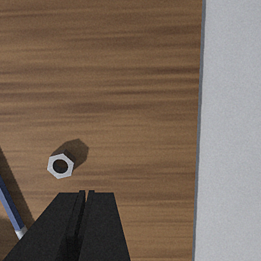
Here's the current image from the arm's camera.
Question: I'd like the distance from the camera to the nut at x=58, y=169.
a) 22.7 cm
b) 47.0 cm
c) 10.9 cm
Answer: a)

Question: The spot at pixel x=145, y=29 — depth?
a) 12.2 cm
b) 19.9 cm
Answer: b)

Question: what is distance of the spot at pixel x=209, y=58 to the camera
a) 20.6 cm
b) 11.1 cm
c) 38.3 cm
d) 6.0 cm
Answer: a)

Question: Compare the depth of the spot at pixel x=7, y=66 and the spot at pixel x=190, y=246; which is closer to the camera?
a) the spot at pixel x=190, y=246
b) the spot at pixel x=7, y=66
Answer: b)

Question: In this picture, how far from the camera is the spot at pixel x=94, y=43?
a) 20.2 cm
b) 9.9 cm
Answer: a)

Question: Would you say the spot at pixel x=212, y=221 or the spot at pixel x=18, y=14 is farther from the camera?
a) the spot at pixel x=212, y=221
b) the spot at pixel x=18, y=14
Answer: a)

